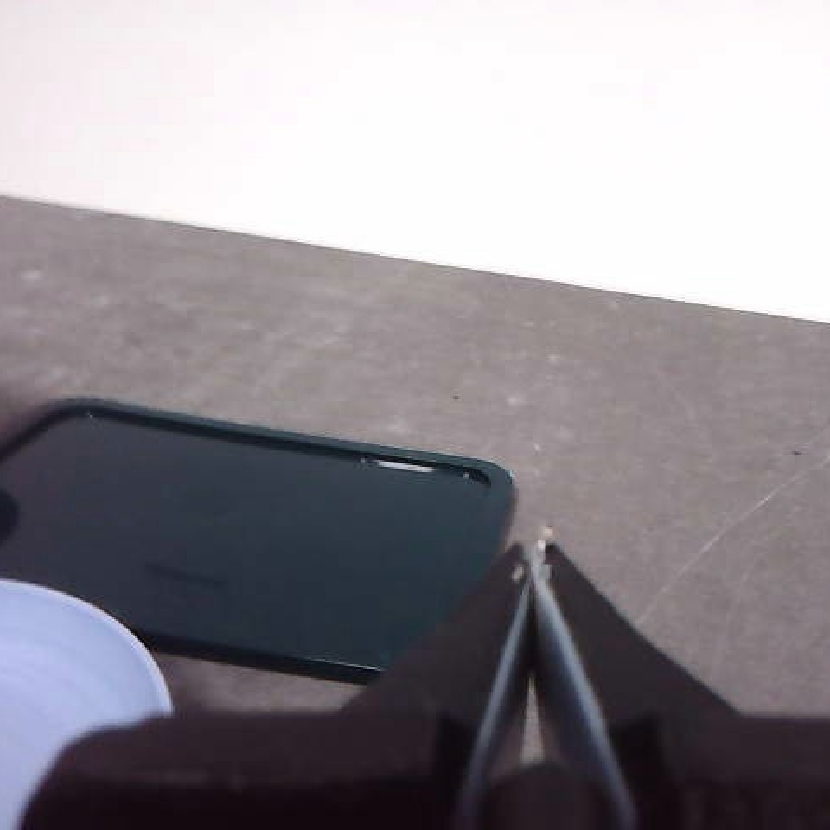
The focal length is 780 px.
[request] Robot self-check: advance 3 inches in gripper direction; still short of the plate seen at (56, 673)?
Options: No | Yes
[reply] Yes
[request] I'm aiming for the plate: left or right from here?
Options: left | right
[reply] left
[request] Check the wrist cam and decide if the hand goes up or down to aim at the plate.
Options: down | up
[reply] down
